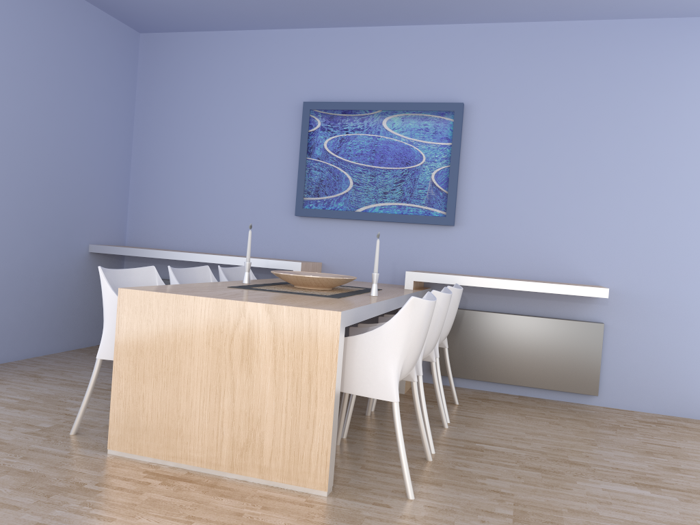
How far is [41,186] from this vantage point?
4349 mm

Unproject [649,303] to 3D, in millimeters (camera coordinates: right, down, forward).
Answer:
(2051, 279, 4158)

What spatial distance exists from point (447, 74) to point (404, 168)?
773 millimetres

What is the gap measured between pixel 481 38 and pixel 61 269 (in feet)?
11.8

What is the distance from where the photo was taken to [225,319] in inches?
96.8

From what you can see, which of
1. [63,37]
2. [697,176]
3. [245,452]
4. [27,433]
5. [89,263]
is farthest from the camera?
[89,263]

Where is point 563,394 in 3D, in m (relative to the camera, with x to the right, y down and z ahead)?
(1.52, 0.94, 4.31)

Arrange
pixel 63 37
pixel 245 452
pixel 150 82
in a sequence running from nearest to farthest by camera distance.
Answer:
pixel 245 452
pixel 63 37
pixel 150 82

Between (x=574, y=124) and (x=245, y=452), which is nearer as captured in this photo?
(x=245, y=452)

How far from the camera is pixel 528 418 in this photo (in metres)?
3.75

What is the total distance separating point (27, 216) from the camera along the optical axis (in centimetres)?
425

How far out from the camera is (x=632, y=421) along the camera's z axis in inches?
153

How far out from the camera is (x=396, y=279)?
15.2 ft

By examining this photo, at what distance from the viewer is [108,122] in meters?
4.98

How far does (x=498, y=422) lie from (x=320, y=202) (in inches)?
84.0

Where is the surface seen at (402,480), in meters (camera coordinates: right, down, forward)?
(0.22, 0.92, 2.56)

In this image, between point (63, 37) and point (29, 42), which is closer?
point (29, 42)

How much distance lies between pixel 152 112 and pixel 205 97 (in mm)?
517

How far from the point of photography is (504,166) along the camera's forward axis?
442 cm

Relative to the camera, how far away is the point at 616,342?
166 inches

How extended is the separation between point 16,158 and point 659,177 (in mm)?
4381

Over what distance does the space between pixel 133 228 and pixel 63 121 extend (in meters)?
1.12

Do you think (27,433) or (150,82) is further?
(150,82)
